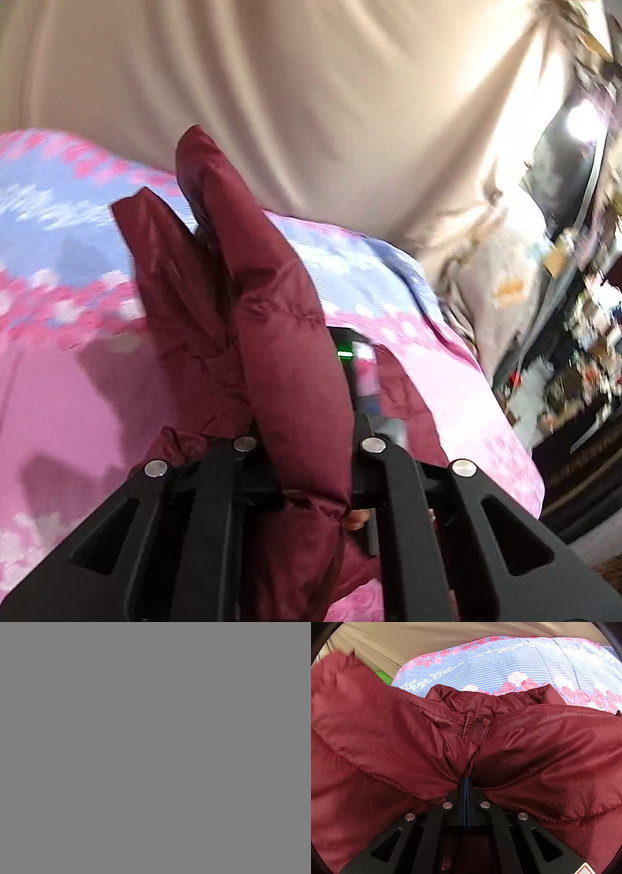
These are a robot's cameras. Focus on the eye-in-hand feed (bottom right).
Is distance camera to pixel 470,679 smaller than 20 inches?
Yes
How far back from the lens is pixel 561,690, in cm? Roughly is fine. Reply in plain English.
Pixel 561,690 lies at roughly 13 centimeters from the camera.
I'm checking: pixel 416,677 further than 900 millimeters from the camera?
No
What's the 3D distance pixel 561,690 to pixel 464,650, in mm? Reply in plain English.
The actual distance between pixel 561,690 and pixel 464,650 is close to 356 millimeters.
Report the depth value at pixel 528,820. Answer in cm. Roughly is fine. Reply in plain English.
Measured from the camera, pixel 528,820 is 6 centimeters away.
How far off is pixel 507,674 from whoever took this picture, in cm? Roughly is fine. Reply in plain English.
Pixel 507,674 has a depth from the camera of 19 centimeters.
